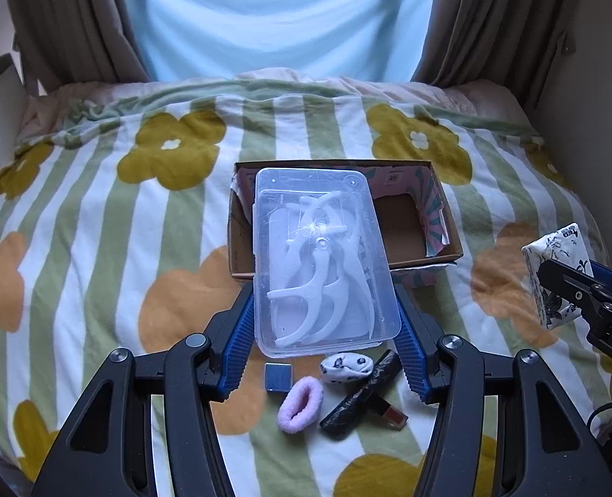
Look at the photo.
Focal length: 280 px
Point to a dark wrapped bar.
<361, 397>
i need the depth for the striped flower-print blanket at pixel <101, 236>
Reply in plain English.
Along the camera's viewing axis, the striped flower-print blanket at pixel <101, 236> is 0.434 m out.
